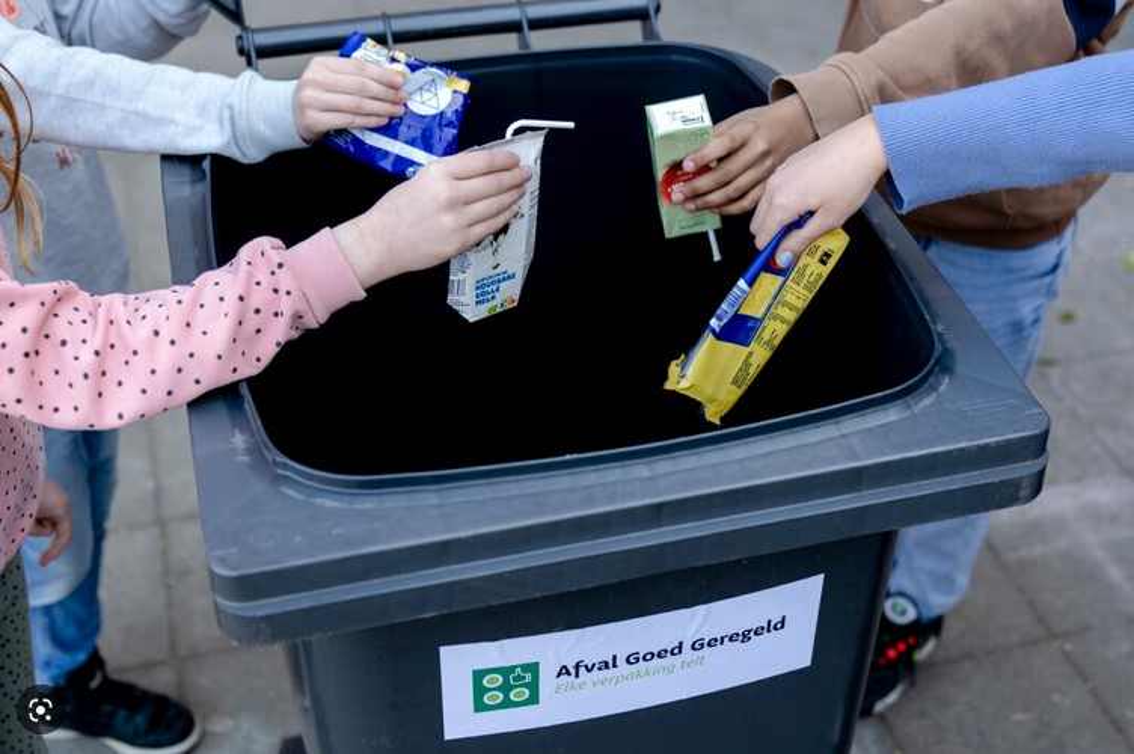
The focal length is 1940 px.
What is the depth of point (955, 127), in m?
1.44
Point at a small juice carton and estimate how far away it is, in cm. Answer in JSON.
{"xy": [668, 157], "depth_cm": 162.7}
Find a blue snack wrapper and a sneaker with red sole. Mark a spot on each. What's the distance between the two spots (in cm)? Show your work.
Blue snack wrapper: at (418, 118), depth ~ 159.5 cm
Sneaker with red sole: at (898, 653), depth ~ 214.0 cm
Gap across the image ~ 71.2 cm
Depth gap = 214.0 - 159.5 = 54.5 cm
Distance = sqrt(gap across the image**2 + depth gap**2) = sqrt(71.2**2 + 54.5**2) = 89.7 cm
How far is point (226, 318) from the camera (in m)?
1.38
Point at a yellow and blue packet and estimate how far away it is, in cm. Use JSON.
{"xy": [753, 323], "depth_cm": 154.7}
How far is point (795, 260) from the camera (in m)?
1.51
